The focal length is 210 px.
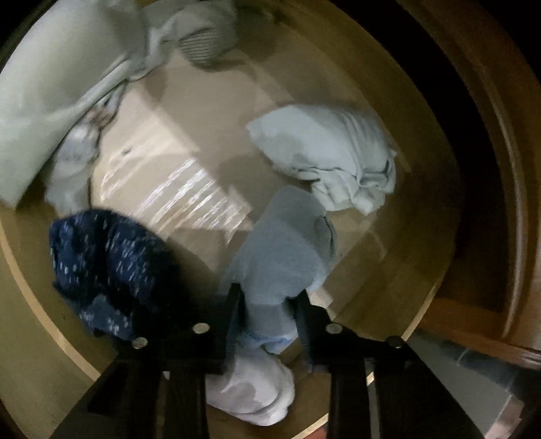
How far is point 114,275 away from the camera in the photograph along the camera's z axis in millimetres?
102

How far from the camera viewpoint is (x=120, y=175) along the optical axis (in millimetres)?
102

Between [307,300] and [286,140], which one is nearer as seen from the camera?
[307,300]

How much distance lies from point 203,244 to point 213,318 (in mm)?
49

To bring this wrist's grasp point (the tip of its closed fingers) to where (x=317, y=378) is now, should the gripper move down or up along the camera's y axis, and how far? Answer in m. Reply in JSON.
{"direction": "down", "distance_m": 0.062}

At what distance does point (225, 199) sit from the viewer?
121mm

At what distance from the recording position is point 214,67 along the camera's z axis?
0.113 metres

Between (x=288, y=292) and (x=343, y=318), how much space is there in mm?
70

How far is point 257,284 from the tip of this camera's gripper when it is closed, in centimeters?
2.7

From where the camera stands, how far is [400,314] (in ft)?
0.349

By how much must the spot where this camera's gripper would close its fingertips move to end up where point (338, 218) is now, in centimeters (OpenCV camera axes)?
(5.0, -4.7, 1.2)

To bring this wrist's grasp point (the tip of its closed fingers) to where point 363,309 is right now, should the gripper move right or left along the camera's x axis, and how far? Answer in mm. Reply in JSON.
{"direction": "right", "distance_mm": 71}

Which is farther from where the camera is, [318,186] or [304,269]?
[318,186]

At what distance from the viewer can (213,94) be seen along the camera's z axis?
0.115m

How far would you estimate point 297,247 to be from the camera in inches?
4.07

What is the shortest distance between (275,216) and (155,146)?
0.087 metres

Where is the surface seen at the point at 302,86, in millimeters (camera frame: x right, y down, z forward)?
(28, -115, 130)

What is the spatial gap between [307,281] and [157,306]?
91 mm

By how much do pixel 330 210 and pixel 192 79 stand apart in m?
0.136

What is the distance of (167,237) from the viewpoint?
0.113 metres

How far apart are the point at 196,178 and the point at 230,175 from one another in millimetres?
20

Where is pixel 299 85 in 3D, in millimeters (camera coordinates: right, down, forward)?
(25, -114, 130)

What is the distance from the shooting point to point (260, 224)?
4.47 inches

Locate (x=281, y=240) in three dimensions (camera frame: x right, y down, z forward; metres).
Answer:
(0.007, 0.003, 0.106)

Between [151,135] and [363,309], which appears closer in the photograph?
[151,135]
